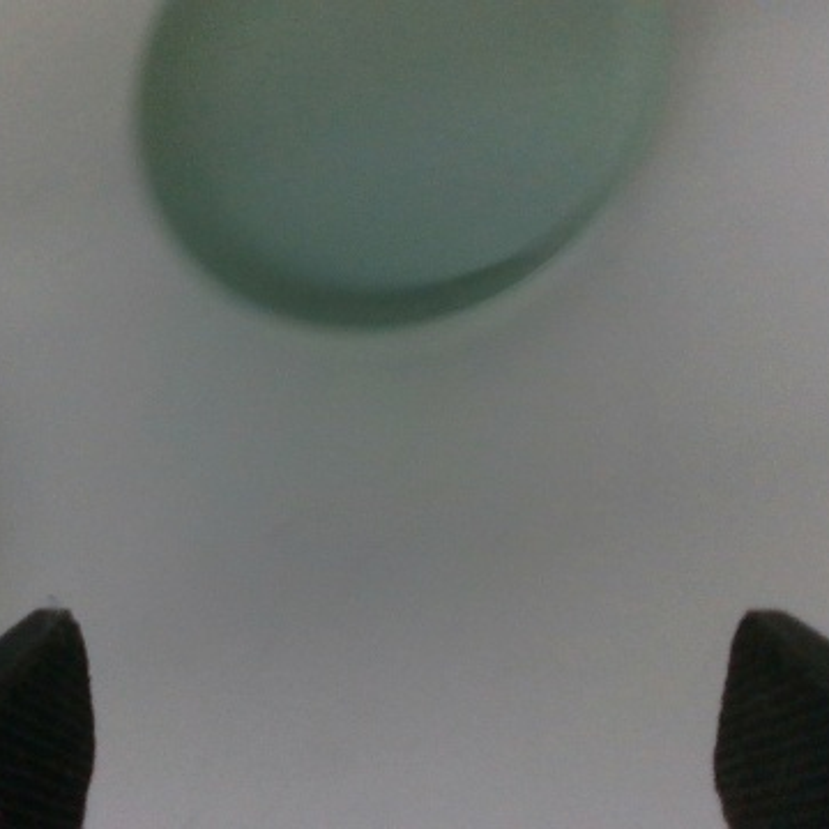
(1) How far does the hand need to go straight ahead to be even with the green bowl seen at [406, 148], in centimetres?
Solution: 27.9
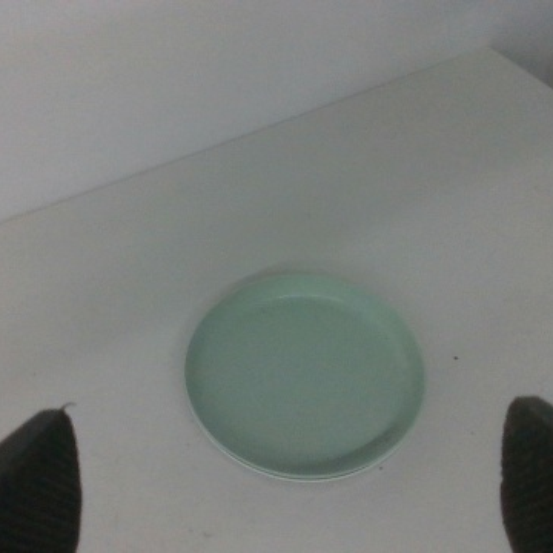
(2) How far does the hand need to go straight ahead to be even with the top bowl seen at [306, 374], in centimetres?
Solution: 39.3
